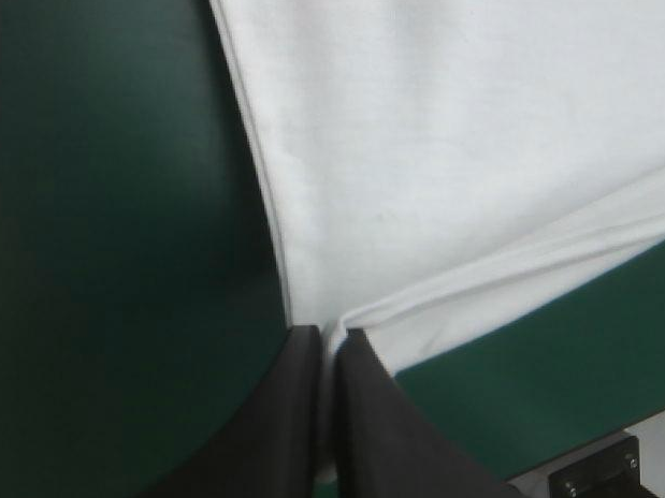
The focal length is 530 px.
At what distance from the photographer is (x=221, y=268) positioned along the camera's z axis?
17.3 cm

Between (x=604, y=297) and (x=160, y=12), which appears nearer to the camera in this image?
(x=160, y=12)

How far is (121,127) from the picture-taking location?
152mm

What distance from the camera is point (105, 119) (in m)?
0.150

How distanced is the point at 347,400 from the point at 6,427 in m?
0.130

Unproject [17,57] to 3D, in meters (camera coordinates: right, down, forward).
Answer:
(-0.084, -0.051, 0.140)

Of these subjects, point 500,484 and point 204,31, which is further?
point 204,31

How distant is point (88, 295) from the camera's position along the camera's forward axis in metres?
0.163

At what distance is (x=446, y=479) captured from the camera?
0.215 feet

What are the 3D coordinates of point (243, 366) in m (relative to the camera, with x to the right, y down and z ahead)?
(-0.031, 0.040, 0.184)

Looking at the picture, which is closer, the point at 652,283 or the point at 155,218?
the point at 155,218

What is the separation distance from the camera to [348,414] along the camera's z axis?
0.085m

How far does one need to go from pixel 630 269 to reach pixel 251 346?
16.5 cm

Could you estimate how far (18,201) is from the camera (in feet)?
0.493

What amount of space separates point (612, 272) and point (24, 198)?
22.3 cm

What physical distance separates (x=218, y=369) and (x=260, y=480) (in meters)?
0.122

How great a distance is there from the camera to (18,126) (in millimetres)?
144
